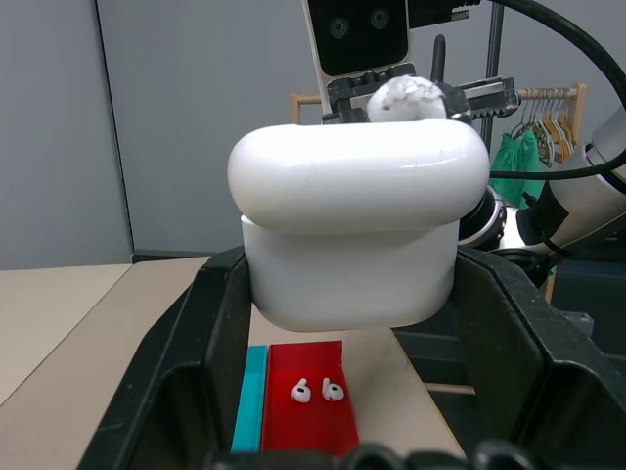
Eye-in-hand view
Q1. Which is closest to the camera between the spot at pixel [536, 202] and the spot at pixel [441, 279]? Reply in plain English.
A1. Looks like the spot at pixel [441, 279].

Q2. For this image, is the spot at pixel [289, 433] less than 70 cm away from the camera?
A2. yes

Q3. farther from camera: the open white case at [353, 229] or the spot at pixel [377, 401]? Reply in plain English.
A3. The spot at pixel [377, 401] is the more distant one.

